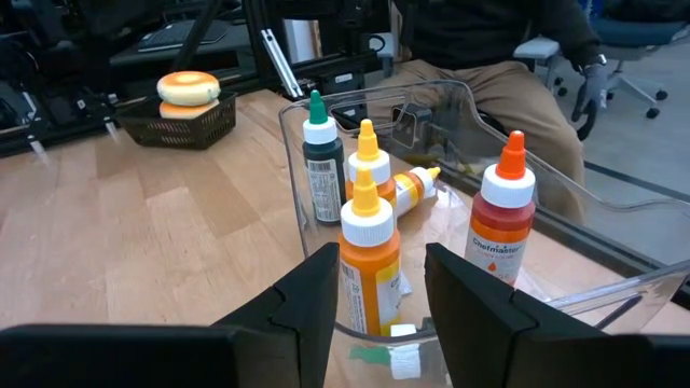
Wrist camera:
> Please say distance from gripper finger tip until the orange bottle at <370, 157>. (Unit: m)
0.120 m
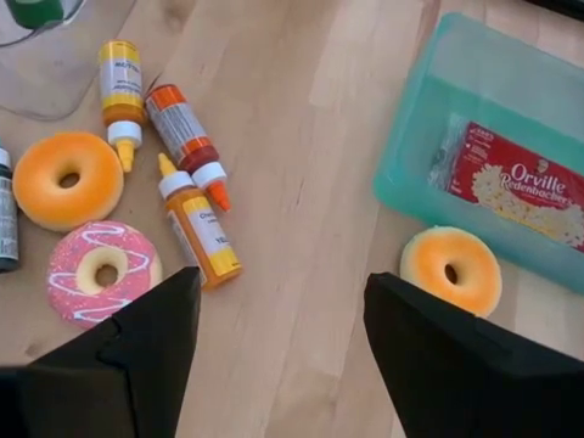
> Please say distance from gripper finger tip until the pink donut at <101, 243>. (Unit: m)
0.221 m
